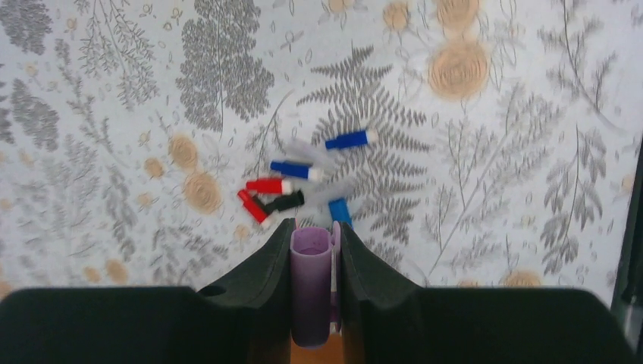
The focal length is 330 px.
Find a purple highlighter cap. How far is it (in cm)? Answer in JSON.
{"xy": [311, 330], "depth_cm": 11.7}
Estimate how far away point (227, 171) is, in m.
0.291
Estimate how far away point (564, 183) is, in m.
0.227
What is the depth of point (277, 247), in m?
0.107
